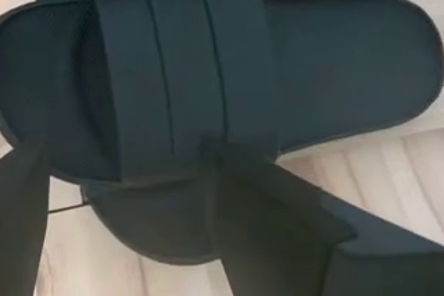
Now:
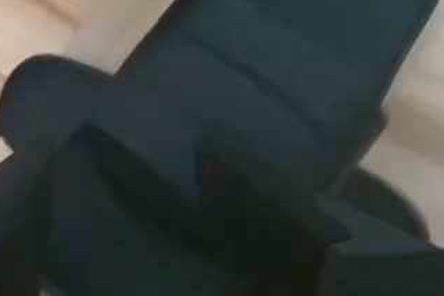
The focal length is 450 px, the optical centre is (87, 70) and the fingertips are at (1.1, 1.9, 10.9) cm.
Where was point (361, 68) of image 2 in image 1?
[301, 120]
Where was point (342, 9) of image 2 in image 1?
[331, 73]
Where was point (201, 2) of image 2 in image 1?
out of view
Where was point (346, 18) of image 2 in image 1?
[327, 82]
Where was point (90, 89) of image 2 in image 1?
out of view
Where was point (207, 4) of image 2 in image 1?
out of view
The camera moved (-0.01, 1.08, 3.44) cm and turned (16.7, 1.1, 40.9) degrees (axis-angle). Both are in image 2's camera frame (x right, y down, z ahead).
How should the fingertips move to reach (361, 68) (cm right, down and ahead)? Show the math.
In image 1: (301, 120)
Lens distortion: small
Corrected for the turn = (301, 120) rotated by (-16.7, -1.1, -40.9) degrees = (321, 90)
Disparity in x = 321 - 361 = -40 px
Pixels from centre = 321 - 87 = 234 px
Depth = (focal length × move right - pixels from centre × move ahead) / disparity = (450 × (-0.01) - 234 × 3.44) / (-40) = (-4.5 - 804.96) / (-40) = -809.46 / (-40) = 20.2 cm
Right of the camera ≈ 12.5 cm
Down from the camera ≈ -0.1 cm
Offset = (right, down, depth) - fingertips = (12.5, -0.1, 20.2) - (1.1, 1.9, 10.9) = (11.4, -2.0, 9.3) cm
Would the fingertips close on that exact spot? no
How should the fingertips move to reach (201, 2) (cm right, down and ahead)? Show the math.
In image 1: out of view, so can't triangulate
Depth by eye ≈ 18.8 cm
Right of the camera = (x - centre x) × depth / focal length = (201 - 87) × 18.8 / 450 = 4.8 cm
Down from the camera = (y - centre y) × depth / focal length = (2 - 70) × 18.8 / 450 = -2.8 cm
Offset = (right, down, depth) - fingertips = (4.8, -2.8, 18.8) - (1.1, 1.9, 10.9) = (3.7, -4.7, 7.9) cm
Would the fingertips close on that exact spot? no
